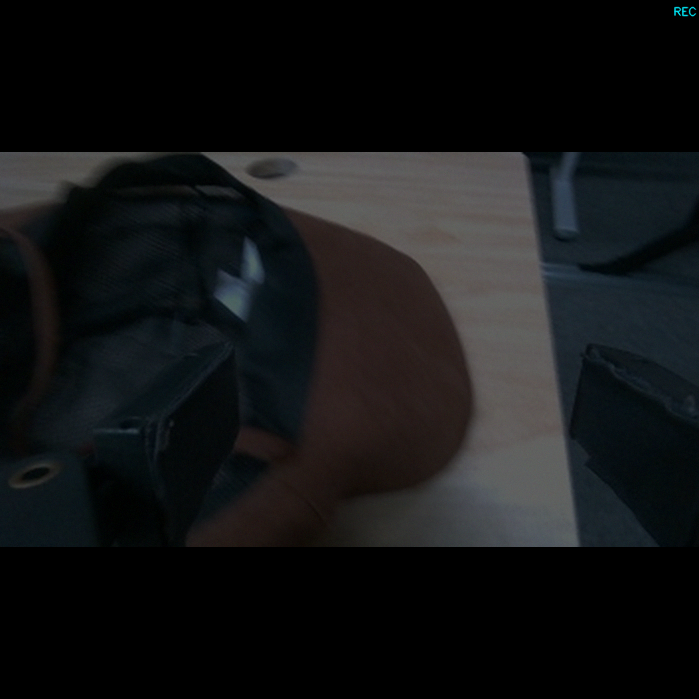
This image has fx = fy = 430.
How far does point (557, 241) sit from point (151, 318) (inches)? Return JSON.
{"value_in": 53.9}

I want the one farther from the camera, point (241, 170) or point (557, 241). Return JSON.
{"value": "point (557, 241)"}

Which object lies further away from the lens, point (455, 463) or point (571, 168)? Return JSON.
{"value": "point (571, 168)"}

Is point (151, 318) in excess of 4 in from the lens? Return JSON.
{"value": true}

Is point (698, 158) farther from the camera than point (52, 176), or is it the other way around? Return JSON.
{"value": "point (698, 158)"}

